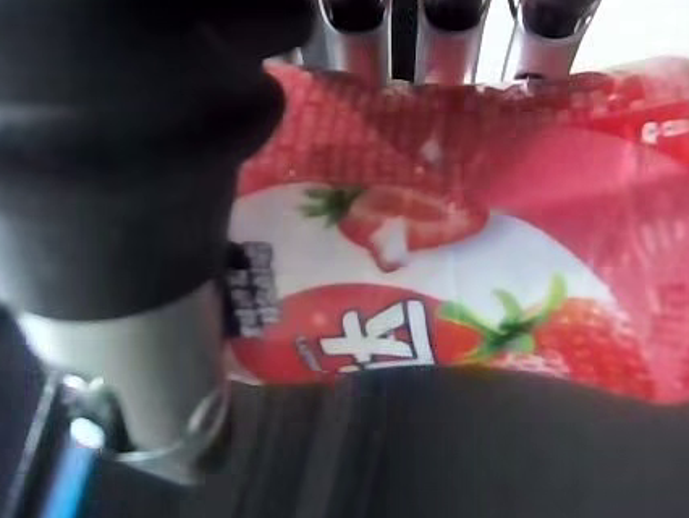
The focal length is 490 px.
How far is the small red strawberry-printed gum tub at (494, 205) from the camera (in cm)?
9.2
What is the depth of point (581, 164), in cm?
8.4
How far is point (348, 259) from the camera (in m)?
0.087
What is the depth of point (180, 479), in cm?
8.1
